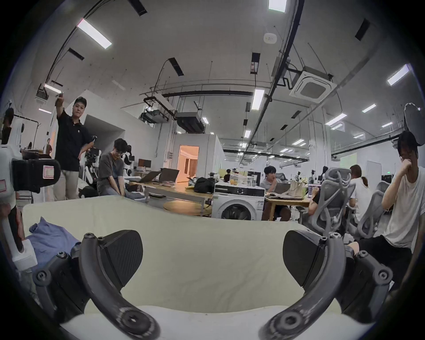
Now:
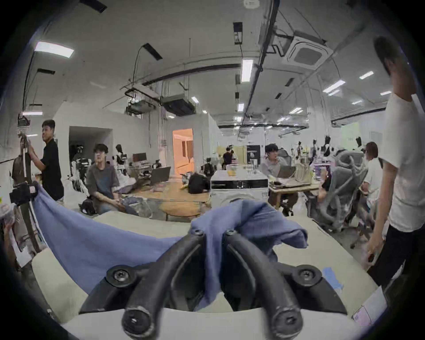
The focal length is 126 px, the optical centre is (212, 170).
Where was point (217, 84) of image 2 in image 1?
[229, 108]
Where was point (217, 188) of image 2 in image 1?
[219, 192]
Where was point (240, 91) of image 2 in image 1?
[248, 119]
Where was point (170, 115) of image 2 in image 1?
[180, 131]
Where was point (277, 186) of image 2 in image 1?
[272, 197]
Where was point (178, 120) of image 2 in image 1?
[187, 136]
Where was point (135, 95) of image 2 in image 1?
[153, 103]
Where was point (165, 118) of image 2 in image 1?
[175, 132]
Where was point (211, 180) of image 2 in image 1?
[215, 185]
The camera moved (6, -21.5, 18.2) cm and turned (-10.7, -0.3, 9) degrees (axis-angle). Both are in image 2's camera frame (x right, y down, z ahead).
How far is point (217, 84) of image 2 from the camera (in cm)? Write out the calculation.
Match in image 1: (229, 108)
Lens distortion: too large to triangulate
Depth by eye ≈ 623.5 cm
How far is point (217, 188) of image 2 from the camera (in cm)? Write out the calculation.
Match in image 1: (219, 192)
Lens distortion: small
Without the rotation = (219, 192) rotated by (10.7, 0.3, -9) degrees = (221, 167)
Disparity in y = 167 - 188 = -21 px
Pixels from centre = 167 - 170 = -3 px
Depth = (focal length × move down - pixels from centre × move ahead) / disparity = (126 × (-21.5) - (-3) × 18.2) / (-21) = (-2709 - (-54.6)) / (-21) = -2654.4 / (-21) = 126.4 cm
